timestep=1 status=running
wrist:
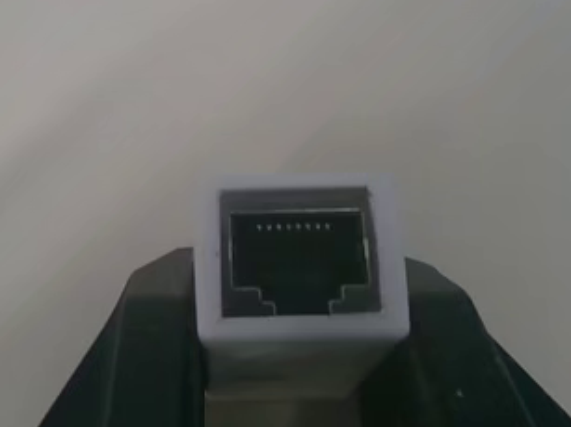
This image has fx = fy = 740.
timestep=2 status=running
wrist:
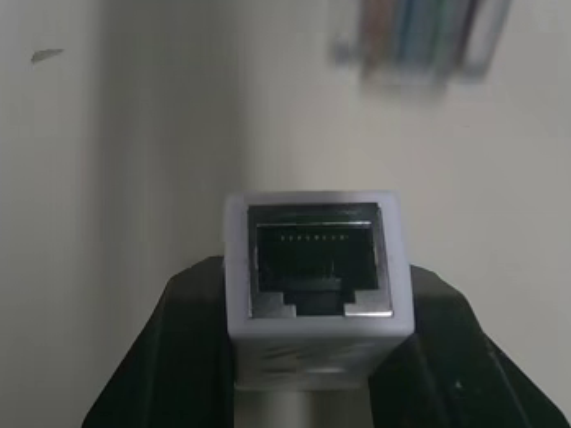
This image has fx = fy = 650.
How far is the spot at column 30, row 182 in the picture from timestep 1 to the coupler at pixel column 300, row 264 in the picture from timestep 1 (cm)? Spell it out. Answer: Six centimetres
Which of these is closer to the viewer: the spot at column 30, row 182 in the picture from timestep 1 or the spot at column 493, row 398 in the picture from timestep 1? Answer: The spot at column 493, row 398 in the picture from timestep 1
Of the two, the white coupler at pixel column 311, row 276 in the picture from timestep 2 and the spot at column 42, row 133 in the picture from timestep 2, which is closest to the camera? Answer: The white coupler at pixel column 311, row 276 in the picture from timestep 2
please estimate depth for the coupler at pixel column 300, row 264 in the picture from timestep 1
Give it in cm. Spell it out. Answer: Seven centimetres
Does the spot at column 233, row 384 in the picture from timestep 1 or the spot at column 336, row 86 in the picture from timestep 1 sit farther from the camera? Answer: The spot at column 336, row 86 in the picture from timestep 1
